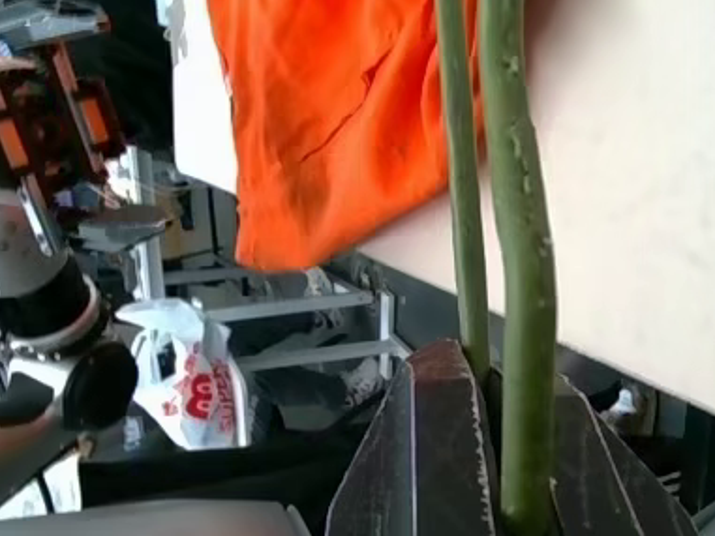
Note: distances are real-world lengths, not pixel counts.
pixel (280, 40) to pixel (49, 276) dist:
209 mm
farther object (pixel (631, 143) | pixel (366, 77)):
Pixel (366, 77)
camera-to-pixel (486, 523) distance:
58 mm
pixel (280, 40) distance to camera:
322 mm
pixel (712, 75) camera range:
144 mm
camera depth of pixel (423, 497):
61 mm
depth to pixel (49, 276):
437 mm
